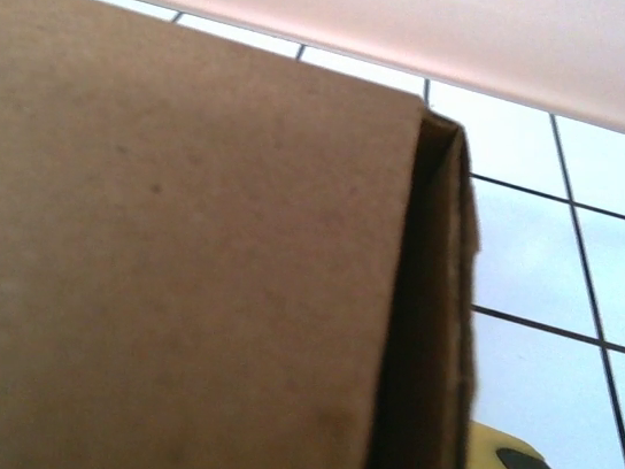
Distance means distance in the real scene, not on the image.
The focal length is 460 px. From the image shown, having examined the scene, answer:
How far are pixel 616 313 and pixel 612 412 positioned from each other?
5.9 cm

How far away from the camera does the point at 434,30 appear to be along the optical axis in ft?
1.185

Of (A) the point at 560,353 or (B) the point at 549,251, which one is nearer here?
(A) the point at 560,353

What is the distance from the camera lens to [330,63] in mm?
341

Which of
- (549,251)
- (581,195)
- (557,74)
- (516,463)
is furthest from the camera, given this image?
(557,74)

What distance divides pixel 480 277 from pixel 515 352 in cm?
4.2

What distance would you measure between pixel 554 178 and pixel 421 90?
0.113 meters

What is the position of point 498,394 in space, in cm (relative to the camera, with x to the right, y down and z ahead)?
(8.2, 7.1, 20.4)

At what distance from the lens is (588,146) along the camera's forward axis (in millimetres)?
337

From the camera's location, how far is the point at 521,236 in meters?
0.267

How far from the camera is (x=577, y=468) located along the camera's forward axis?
0.623 feet

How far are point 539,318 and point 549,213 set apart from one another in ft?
0.270

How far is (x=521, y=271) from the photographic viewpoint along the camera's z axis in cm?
25.1

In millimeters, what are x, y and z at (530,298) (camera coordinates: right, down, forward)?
(114, 33, 241)

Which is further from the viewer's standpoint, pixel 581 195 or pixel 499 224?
pixel 581 195

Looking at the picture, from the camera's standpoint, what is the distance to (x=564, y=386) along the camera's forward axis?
0.213m

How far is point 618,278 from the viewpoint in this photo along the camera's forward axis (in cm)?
26.1

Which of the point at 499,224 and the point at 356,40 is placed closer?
the point at 499,224

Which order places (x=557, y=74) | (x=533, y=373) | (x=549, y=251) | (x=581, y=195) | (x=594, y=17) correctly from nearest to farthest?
1. (x=533, y=373)
2. (x=549, y=251)
3. (x=581, y=195)
4. (x=594, y=17)
5. (x=557, y=74)

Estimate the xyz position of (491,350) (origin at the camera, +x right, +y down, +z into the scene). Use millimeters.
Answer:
(84, 55, 217)

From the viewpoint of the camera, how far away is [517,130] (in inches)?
13.10

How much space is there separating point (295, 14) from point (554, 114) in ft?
0.734

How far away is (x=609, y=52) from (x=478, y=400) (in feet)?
0.990
